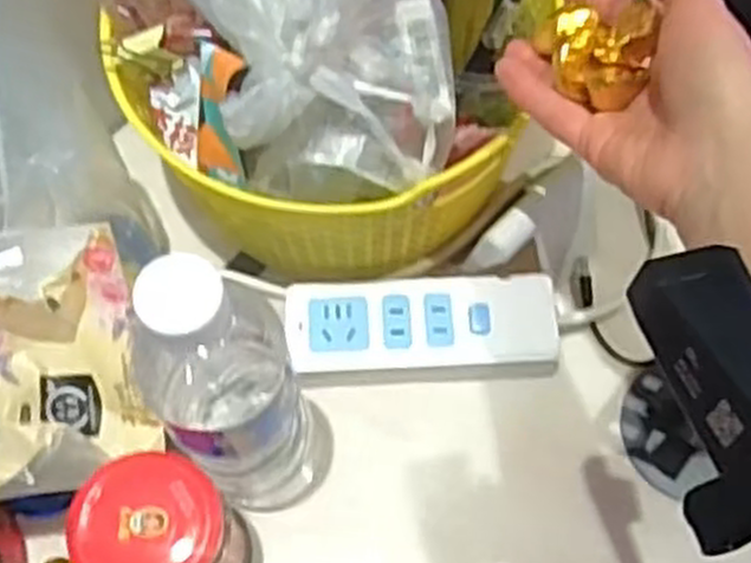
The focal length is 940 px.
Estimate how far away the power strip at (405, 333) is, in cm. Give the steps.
Edge pixels: (284, 333), (559, 322)
Physical size ≈ 16.0 cm
Apparent size = sqrt((559 - 284)^2 + (333 - 322)^2) = 275 px
Depth = focal length * physical size / apparent size = 940 * 16.0 / 275 = 54.7 cm
